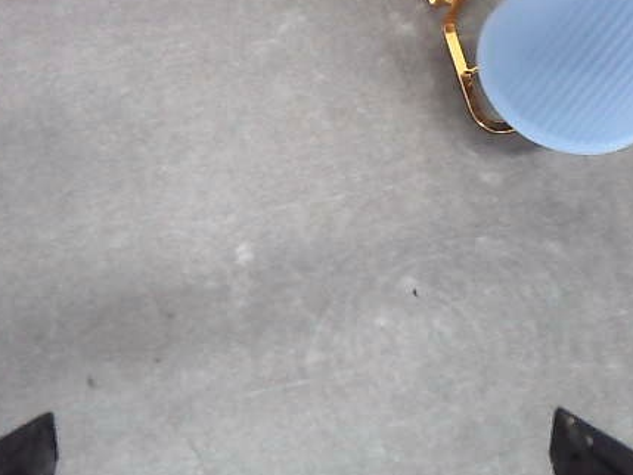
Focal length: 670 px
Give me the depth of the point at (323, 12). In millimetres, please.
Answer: 349 mm
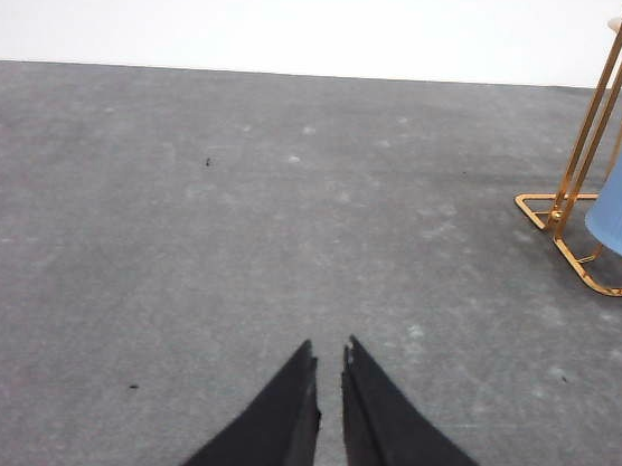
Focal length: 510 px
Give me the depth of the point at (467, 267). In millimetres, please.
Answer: 345 mm
